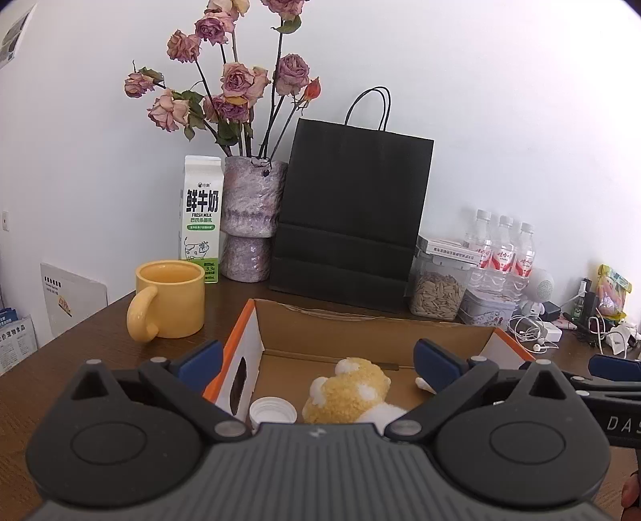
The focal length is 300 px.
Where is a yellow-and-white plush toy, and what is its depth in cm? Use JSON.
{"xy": [352, 396], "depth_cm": 21.7}
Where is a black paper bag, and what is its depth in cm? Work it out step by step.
Location: (355, 185)
Endpoints: (285, 181), (422, 206)
Apparent span = √((422 − 285)² + (206 − 181)²) = 139 px
Physical span ≈ 24.9 cm
Depth = focal length × physical span ÷ apparent span = 300 × 24.9 ÷ 139 = 53.7 cm
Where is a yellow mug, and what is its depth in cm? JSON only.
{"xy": [168, 304], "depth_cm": 32.4}
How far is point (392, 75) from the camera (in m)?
0.543
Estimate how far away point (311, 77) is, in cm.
56.3
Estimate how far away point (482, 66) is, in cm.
50.5
